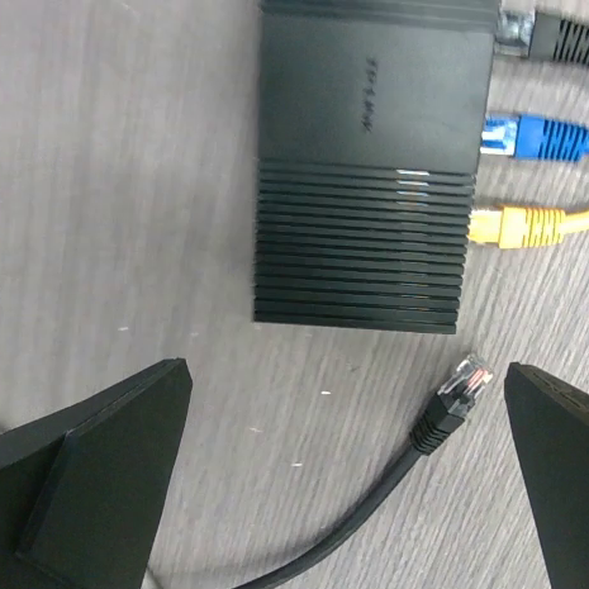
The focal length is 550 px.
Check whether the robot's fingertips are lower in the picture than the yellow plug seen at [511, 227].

yes

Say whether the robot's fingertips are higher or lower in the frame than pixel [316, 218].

lower

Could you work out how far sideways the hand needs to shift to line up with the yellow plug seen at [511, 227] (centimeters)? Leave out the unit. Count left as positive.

-5.3

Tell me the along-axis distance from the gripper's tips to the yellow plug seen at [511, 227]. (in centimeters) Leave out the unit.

4.9

